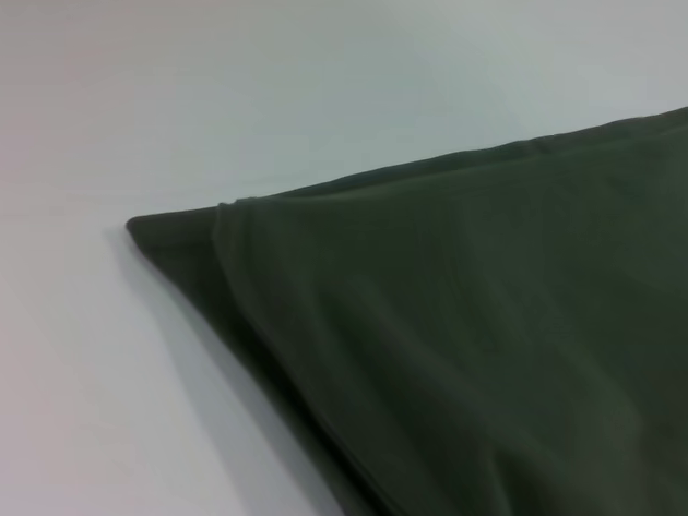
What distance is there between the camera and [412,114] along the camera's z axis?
0.406m

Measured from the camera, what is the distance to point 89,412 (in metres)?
0.219

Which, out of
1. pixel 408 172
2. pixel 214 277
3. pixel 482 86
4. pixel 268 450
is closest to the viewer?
pixel 268 450

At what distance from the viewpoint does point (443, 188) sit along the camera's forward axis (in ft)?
1.149

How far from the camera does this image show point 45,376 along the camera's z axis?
0.743 ft

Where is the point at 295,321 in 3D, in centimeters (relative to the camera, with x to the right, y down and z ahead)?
(-1.9, 2.5, 26.0)

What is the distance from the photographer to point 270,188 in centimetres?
32.5

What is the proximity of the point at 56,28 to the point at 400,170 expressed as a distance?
227 millimetres

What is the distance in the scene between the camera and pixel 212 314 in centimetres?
26.0

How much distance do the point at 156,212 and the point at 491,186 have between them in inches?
6.94

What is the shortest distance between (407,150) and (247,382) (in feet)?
0.610

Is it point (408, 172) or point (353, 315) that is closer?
point (353, 315)

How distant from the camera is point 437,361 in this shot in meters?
0.259

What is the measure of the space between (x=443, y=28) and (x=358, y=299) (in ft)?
1.033

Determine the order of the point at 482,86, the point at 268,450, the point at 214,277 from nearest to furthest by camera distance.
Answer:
the point at 268,450 < the point at 214,277 < the point at 482,86

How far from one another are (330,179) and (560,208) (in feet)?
0.417

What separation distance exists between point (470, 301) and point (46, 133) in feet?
0.719

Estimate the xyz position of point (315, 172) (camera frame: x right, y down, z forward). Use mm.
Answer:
(-15, -44, 342)

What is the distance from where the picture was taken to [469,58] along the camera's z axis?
48.2cm

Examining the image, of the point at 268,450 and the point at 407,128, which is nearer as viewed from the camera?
the point at 268,450

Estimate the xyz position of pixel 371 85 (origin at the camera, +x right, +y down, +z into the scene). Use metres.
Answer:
(0.018, -0.110, 0.424)

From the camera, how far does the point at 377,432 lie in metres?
0.233
